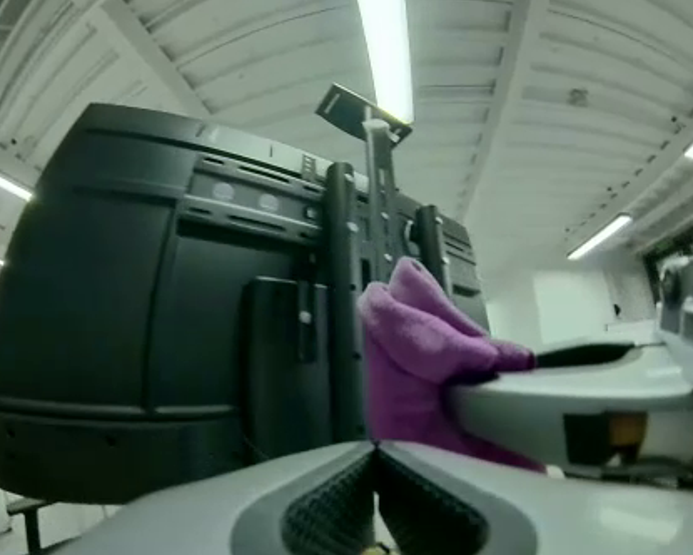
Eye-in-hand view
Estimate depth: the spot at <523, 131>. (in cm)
167.7
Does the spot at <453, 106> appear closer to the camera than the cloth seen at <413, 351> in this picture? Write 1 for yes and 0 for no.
0
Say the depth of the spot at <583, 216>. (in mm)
2577
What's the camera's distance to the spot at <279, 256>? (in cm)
43.5
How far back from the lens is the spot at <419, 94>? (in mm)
1538
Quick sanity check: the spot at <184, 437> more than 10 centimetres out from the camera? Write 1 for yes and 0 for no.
1
